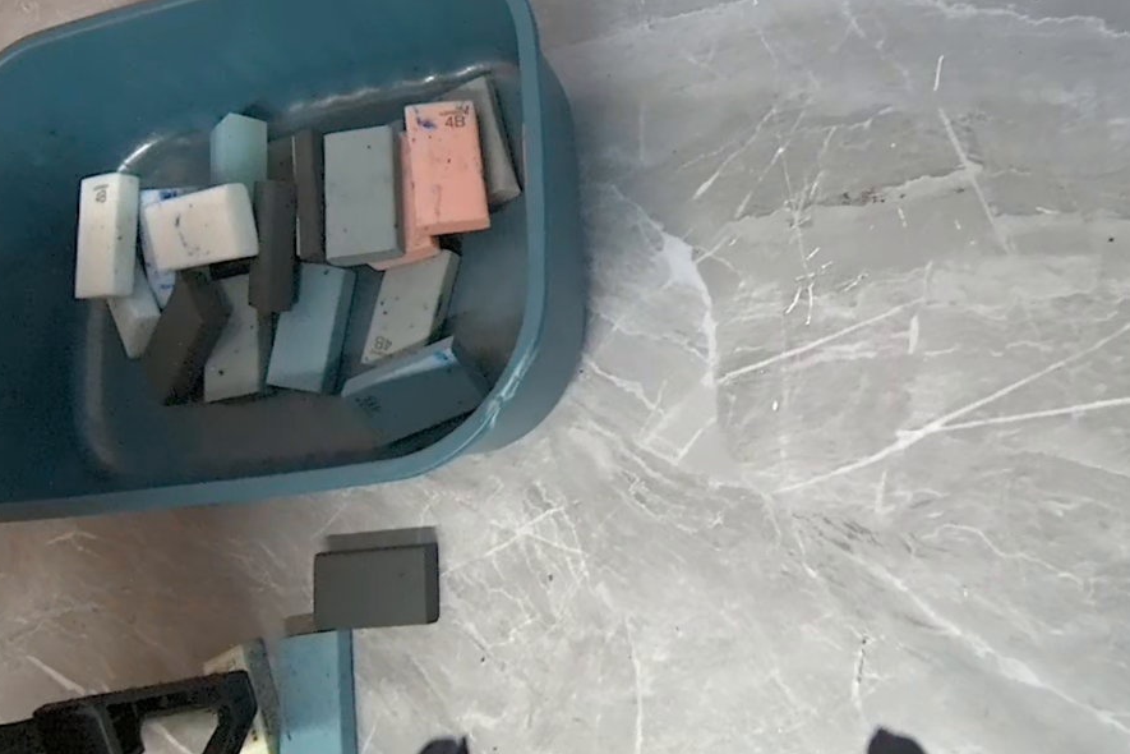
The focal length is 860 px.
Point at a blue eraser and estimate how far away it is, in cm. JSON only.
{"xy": [421, 387], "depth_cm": 29.6}
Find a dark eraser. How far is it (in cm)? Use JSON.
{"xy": [370, 584], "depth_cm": 30.0}
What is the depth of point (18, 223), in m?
0.341
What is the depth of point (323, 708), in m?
0.295
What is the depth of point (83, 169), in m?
0.362
